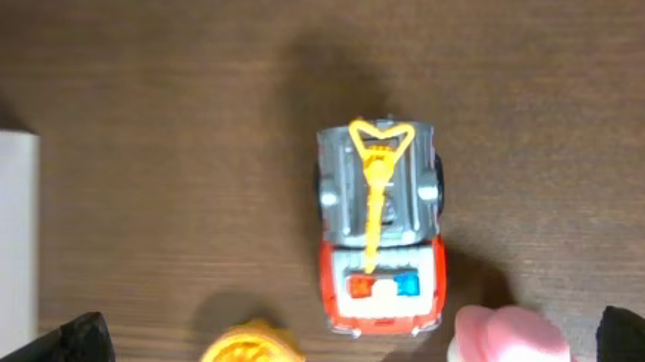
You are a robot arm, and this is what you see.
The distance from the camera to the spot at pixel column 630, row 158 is 24.7cm.
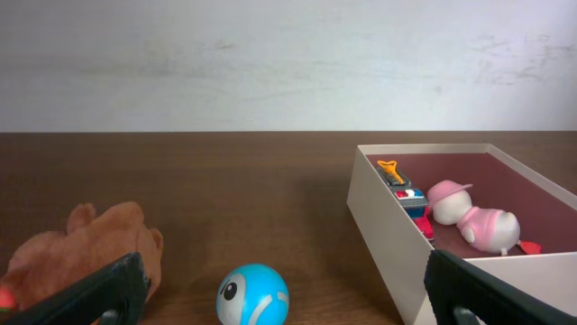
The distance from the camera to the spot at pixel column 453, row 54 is 59.5cm.
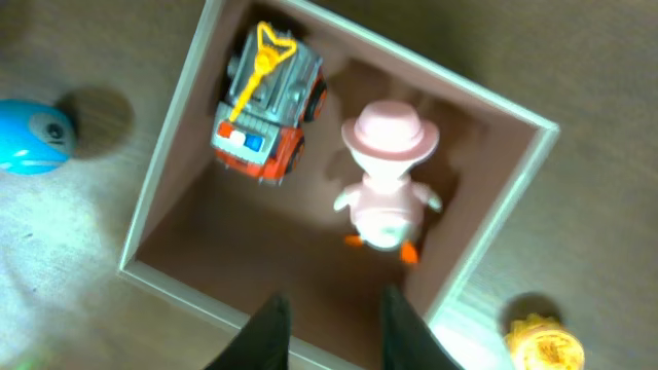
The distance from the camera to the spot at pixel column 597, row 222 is 26.7cm.
